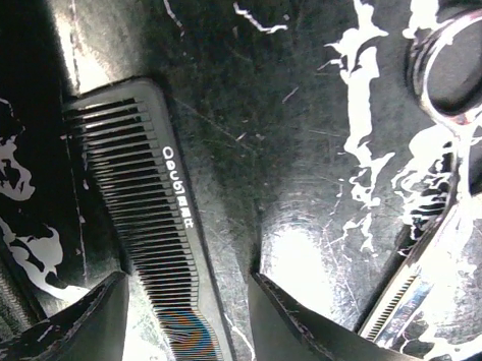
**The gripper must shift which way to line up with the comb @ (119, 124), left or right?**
left

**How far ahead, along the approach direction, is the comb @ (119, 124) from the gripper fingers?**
1.6 cm

